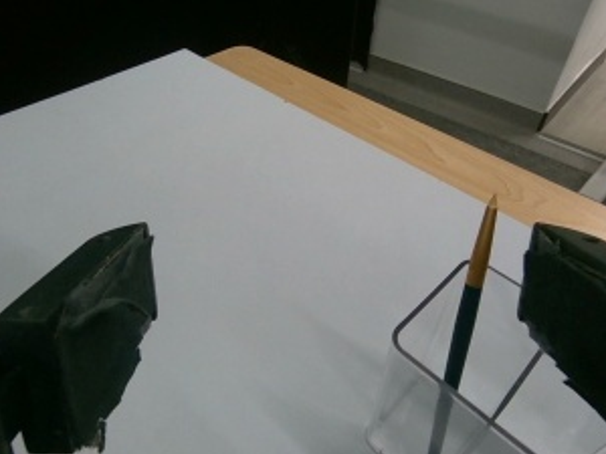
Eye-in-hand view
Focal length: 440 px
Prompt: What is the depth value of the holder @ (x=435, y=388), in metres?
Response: I'd say 0.16 m.

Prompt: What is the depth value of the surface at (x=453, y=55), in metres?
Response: I'd say 1.66 m.

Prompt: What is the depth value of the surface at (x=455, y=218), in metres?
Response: I'd say 0.36 m.

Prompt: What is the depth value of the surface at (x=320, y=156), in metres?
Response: I'd say 0.42 m.

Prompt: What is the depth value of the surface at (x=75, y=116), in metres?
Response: I'd say 0.47 m.

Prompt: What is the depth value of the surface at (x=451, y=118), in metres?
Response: I'd say 1.66 m.

